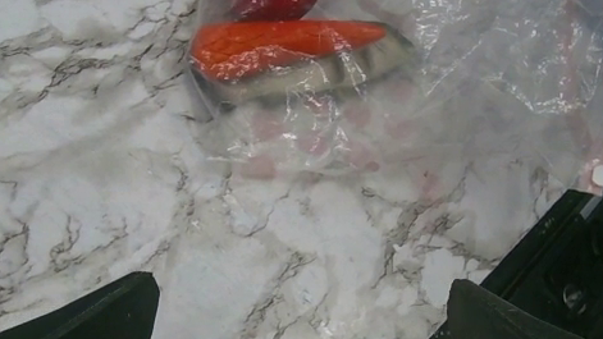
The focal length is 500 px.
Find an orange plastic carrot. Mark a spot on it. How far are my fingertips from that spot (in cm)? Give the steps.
Where the fingertips would meet: pixel (296, 292), depth ~ 14.9 cm
Orange plastic carrot: pixel (231, 50), depth ~ 34.8 cm
Ahead = object depth - fingertip depth = 34.8 - 14.9 = 19.9 cm
Right of the fingertips ~ -5.5 cm
Down from the fingertips ~ -14.3 cm
Distance = sqrt(ahead**2 + right**2 + down**2) = sqrt(19.9**2 + (-5.5)**2 + (-14.3)**2) = 25.1 cm
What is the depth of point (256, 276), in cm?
34.9
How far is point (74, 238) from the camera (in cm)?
30.3
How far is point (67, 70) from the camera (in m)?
0.33
